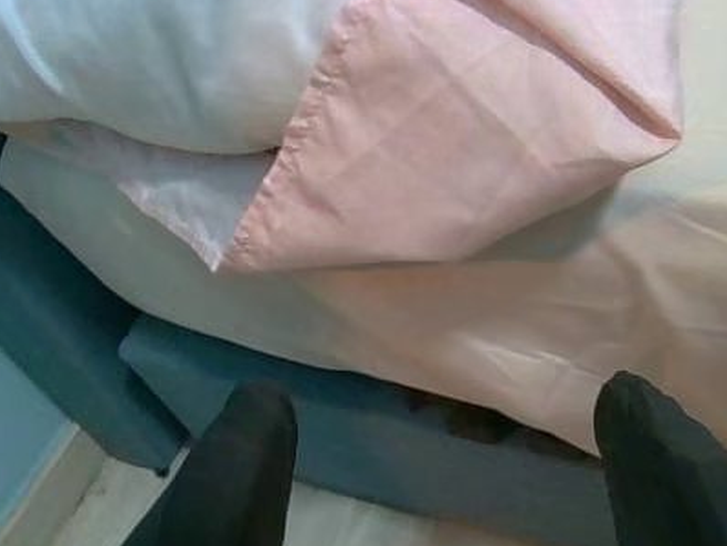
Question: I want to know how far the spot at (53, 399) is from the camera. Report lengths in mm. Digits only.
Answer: 706

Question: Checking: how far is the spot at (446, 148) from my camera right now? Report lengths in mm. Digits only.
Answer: 265

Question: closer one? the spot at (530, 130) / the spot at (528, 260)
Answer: spot at (530, 130)

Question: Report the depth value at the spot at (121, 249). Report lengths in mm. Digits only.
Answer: 462

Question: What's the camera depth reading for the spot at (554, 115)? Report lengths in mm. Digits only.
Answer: 250

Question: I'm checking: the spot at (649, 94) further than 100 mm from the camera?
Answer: yes

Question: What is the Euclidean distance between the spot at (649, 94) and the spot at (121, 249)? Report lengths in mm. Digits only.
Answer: 327

